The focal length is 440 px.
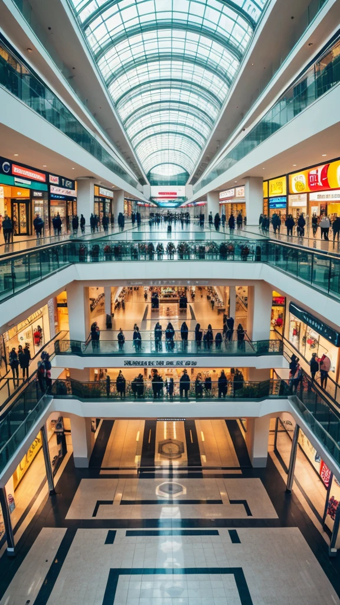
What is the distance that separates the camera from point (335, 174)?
15.8 meters

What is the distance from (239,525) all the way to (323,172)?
13061mm

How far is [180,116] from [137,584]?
5510cm

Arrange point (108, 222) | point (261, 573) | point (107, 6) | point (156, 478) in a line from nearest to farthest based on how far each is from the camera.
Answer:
point (261, 573) < point (156, 478) < point (107, 6) < point (108, 222)

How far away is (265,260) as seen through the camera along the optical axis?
17.3 metres

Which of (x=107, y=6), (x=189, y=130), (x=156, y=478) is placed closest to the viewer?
(x=156, y=478)

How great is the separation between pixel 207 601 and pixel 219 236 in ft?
47.6

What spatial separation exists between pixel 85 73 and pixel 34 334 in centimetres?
1455

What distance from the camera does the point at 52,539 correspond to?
13.7 metres

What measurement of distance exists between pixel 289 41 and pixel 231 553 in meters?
19.3

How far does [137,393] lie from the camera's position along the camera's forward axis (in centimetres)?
1627

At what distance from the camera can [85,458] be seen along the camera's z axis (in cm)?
1828

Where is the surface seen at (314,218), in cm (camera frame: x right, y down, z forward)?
(575, -332, 1742)

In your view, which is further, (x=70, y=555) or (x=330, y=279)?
(x=70, y=555)

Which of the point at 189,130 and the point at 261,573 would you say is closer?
the point at 261,573

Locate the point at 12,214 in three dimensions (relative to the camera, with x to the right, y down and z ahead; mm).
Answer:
(-7023, -3925, 19516)

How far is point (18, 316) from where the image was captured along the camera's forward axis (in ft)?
38.4

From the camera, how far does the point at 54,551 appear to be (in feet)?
43.1

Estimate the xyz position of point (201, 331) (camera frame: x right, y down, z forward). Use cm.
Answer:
(133, 120, 1845)

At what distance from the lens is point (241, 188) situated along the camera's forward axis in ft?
99.7

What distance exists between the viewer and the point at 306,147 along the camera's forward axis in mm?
13227

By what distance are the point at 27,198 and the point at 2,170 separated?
21.1 feet

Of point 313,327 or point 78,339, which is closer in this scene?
point 313,327
